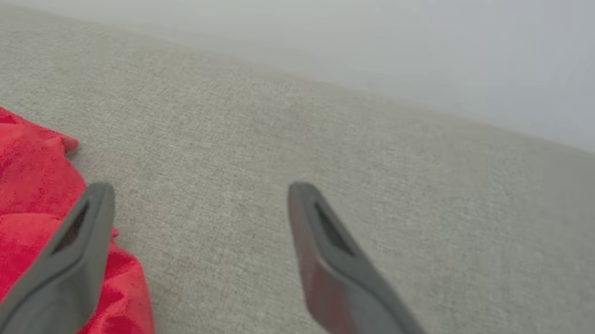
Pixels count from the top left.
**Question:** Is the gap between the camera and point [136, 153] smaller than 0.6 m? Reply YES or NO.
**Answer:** YES

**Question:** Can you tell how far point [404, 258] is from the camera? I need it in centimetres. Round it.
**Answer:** 27 cm

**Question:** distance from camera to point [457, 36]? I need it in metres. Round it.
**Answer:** 0.55 m

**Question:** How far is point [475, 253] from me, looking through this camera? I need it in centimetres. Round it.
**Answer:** 29 cm

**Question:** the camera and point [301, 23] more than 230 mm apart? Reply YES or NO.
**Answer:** YES

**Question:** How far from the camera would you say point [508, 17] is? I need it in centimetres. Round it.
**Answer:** 53 cm

